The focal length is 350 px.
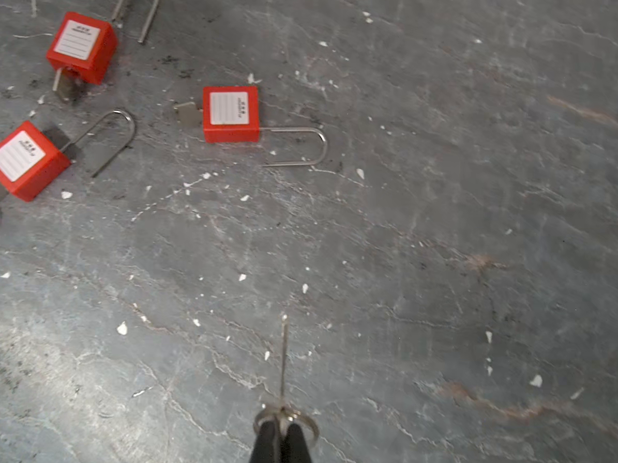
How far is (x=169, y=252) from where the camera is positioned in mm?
270

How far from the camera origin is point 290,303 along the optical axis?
0.902ft

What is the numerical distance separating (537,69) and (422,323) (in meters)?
0.260

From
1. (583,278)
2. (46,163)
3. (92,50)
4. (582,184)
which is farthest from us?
(582,184)

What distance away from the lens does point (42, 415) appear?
23.2cm

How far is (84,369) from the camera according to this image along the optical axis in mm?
242

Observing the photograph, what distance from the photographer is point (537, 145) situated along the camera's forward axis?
0.340m

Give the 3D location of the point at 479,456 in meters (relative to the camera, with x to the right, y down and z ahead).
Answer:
(0.127, 0.159, 0.271)

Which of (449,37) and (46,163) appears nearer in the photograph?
(46,163)

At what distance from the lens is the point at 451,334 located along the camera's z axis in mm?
289

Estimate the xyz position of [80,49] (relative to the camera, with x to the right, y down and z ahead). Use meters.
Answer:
(-0.188, -0.140, 0.275)

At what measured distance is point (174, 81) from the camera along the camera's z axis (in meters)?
0.303

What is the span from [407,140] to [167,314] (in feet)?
0.807

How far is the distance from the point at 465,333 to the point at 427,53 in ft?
0.793

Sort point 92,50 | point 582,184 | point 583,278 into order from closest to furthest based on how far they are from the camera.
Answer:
point 92,50 → point 583,278 → point 582,184

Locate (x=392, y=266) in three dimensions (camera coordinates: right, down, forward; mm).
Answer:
(67, 27, 294)

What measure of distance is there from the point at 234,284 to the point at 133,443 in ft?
0.416

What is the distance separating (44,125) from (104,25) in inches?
3.69

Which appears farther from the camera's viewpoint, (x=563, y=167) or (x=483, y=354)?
(x=563, y=167)

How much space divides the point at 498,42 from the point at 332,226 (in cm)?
24.4

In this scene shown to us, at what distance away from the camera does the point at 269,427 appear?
8.8 centimetres

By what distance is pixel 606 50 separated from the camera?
0.375m

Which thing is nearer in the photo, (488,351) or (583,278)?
(488,351)
